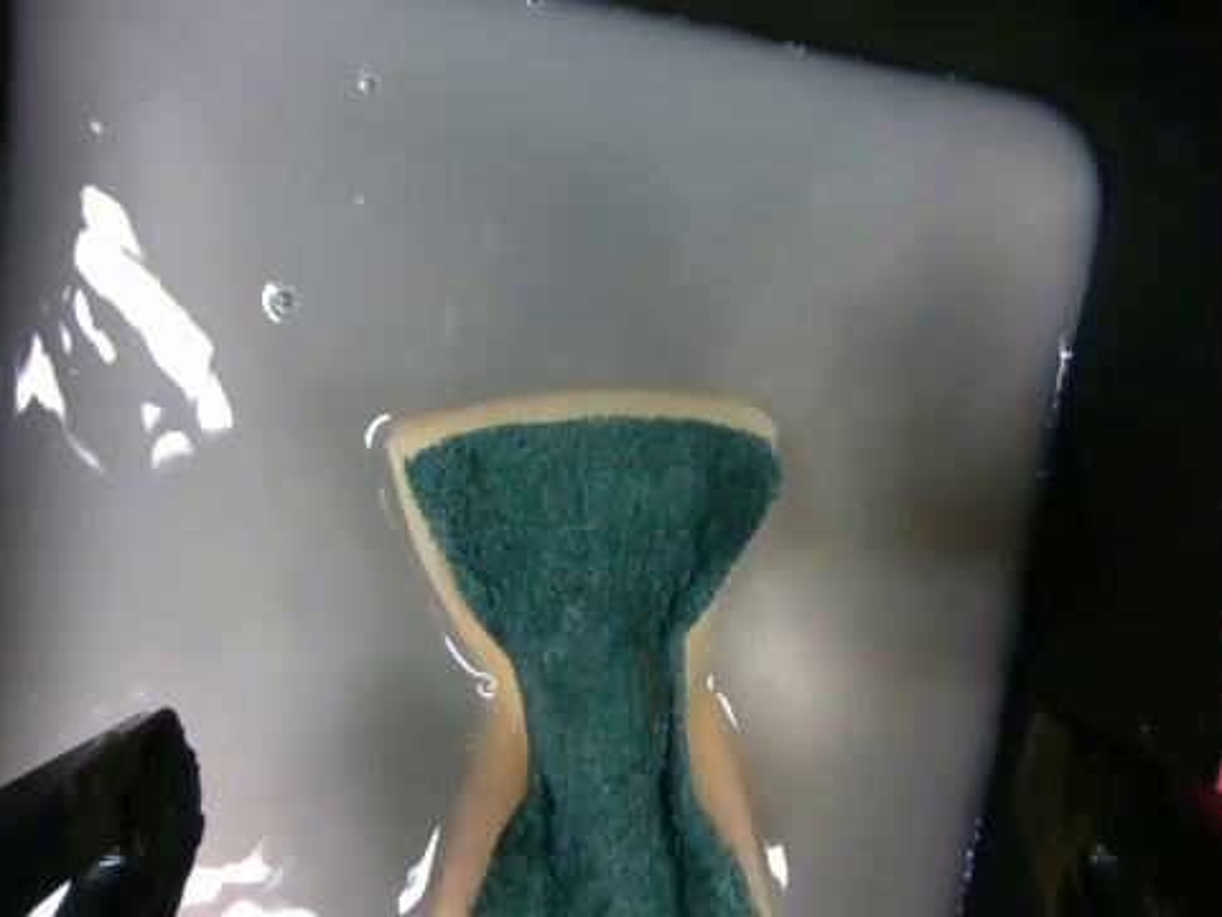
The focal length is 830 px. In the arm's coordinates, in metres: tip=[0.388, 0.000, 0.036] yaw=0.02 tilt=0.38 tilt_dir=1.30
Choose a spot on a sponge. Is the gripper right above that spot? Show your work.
Sponge: at (589, 638)
Spot straight below the gripper: (592, 717)
Gap right in the image ≈ 0.000 m
Gap up in the image ≈ 0.010 m
Image right, in the arm's axes = (cos(yaw), sin(yaw)) = (cos(0.02), sin(0.02)) = (1.000, 0.020)
Image up, in the arm's axes = (-sin(yaw), cos(yaw)) = (-0.020, 1.000)
Move = gap right * image right + gap up * image up = 0.000 * (1.000, 0.020) + 0.010 * (-0.020, 1.000) = (0.000, 0.010) m
Goal = tip + move = (0.388, 0.000) + (0.000, 0.010) = (0.388, 0.010) m
Distance to move = sqrt(0.000^2 + 0.010^2) = 0.010 m
Lined up (within 0.02 m)? 0.010 < 0.02, so yes
